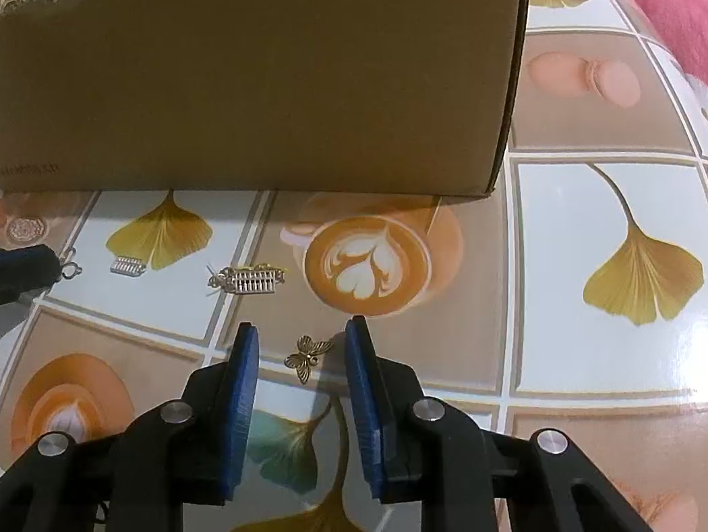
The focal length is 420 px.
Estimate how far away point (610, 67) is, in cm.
15.5
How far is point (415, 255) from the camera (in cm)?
14.2
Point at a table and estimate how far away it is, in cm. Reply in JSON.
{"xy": [605, 327], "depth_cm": 10.5}
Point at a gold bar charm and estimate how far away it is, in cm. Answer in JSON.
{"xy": [255, 277], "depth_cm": 15.1}
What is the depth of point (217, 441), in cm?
7.5
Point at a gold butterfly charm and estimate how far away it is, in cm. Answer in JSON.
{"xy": [306, 358], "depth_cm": 13.0}
